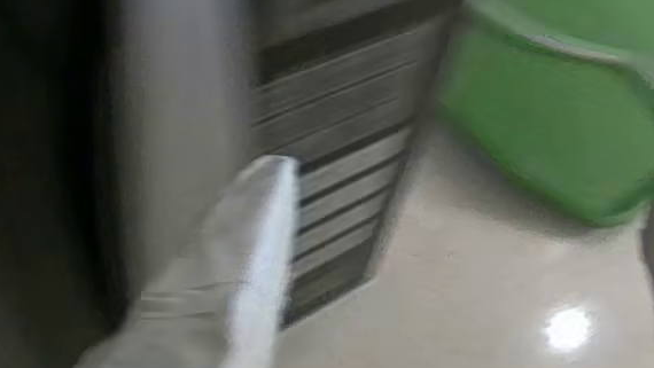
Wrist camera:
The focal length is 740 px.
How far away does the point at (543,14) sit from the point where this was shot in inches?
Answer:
22 inches.
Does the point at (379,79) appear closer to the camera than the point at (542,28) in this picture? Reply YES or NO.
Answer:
YES.
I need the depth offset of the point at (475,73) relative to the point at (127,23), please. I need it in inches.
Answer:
15 inches.
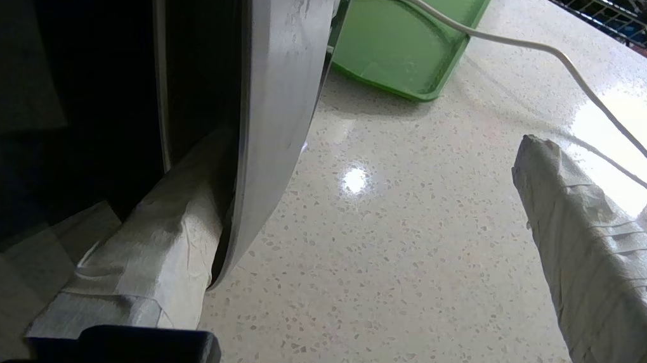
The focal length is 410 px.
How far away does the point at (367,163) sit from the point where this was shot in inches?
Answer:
12 inches.
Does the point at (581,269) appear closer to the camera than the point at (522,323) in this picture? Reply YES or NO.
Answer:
YES.
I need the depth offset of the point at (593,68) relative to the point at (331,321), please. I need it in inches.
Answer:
10 inches.
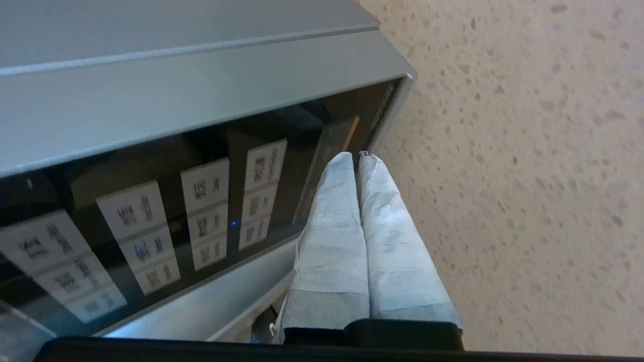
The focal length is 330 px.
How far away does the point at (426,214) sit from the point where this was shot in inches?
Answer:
9 inches.
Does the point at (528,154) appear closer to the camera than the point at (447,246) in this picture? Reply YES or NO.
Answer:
YES.
